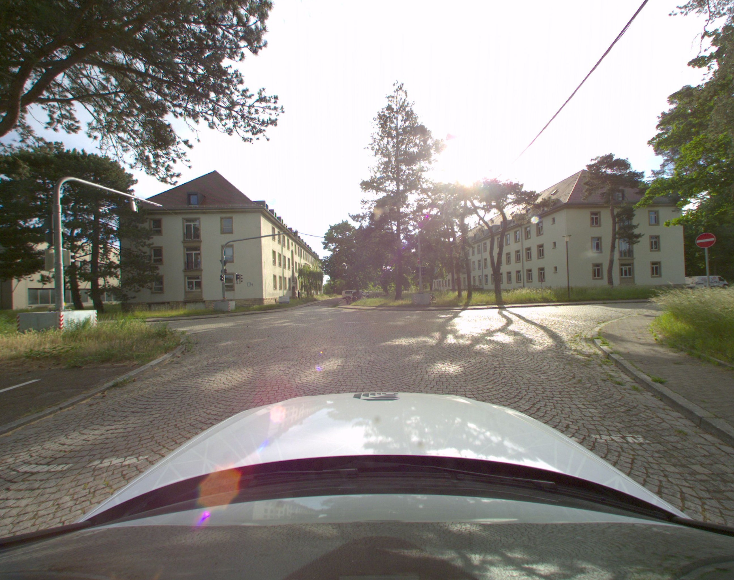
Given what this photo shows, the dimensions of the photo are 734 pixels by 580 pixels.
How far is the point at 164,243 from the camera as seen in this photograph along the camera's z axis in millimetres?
33288

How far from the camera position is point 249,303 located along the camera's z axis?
33.8 metres

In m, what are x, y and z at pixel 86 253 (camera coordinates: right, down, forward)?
(-26.35, -3.15, 25.35)

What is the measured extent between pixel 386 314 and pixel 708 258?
3149 inches

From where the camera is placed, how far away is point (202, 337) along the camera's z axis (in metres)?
10.5

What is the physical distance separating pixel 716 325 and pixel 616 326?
4.16 meters

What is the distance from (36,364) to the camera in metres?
6.06

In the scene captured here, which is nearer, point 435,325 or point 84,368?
point 84,368

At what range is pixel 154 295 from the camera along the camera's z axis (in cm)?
3314

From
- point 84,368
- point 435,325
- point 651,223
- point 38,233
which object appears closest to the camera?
point 84,368

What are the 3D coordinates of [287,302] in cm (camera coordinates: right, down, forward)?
(-1058, 178, 3411)

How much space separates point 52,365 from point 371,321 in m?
10.5

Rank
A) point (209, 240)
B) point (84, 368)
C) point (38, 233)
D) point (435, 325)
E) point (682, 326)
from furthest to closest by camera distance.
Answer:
point (209, 240), point (38, 233), point (435, 325), point (682, 326), point (84, 368)

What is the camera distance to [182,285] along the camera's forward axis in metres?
33.4

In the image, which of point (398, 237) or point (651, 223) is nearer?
point (398, 237)

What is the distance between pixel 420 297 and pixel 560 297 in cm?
1170

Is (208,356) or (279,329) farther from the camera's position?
(279,329)

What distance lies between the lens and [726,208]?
13399mm

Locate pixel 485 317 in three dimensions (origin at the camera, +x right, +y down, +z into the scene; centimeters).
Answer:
(573, 147, 1391)

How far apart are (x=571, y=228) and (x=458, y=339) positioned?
38.4 meters

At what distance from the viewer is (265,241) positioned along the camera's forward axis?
116 feet

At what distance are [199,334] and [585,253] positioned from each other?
44.2m

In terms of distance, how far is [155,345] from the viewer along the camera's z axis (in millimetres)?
7651
